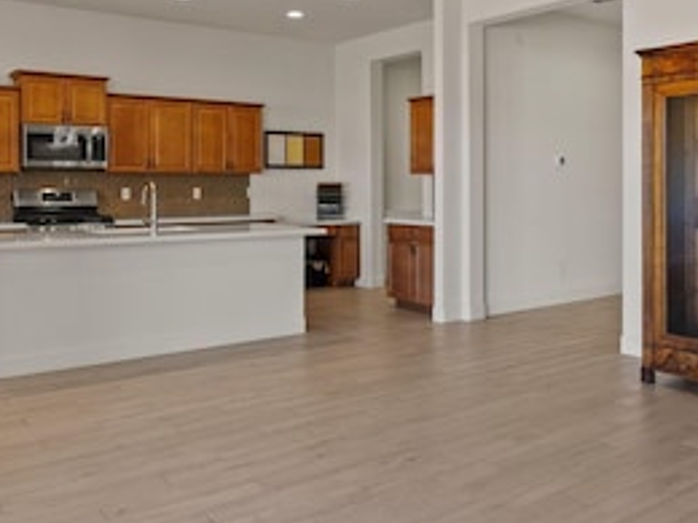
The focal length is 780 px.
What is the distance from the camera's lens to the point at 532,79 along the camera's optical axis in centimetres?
747

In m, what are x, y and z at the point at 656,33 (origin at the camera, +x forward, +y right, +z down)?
(5.06, 2.13, -1.58)

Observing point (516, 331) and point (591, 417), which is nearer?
point (591, 417)

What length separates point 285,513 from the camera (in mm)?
3069

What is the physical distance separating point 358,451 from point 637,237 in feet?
9.16

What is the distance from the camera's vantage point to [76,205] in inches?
310

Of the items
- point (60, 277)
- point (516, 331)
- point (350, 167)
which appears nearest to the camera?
point (60, 277)

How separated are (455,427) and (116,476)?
1600 mm

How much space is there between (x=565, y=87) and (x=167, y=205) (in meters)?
4.43

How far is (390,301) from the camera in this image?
824 centimetres

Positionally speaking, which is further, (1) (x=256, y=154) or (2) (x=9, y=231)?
(1) (x=256, y=154)

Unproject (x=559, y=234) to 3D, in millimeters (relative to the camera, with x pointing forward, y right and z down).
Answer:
(7801, 2189, -289)

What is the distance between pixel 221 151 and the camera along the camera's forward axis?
8.56 metres

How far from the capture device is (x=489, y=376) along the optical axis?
4987 millimetres

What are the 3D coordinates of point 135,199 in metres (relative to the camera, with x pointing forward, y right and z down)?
(8.41, -2.21, -0.68)

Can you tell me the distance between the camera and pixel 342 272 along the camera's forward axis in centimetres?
945

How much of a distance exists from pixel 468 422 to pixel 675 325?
1480mm

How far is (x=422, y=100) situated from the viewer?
25.4 ft

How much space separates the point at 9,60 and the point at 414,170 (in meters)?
4.04

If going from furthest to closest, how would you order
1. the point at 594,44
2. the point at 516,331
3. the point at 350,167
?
the point at 350,167 → the point at 594,44 → the point at 516,331

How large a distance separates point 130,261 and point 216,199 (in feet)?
10.8

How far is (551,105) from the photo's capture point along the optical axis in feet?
25.1

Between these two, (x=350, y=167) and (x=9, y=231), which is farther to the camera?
(x=350, y=167)
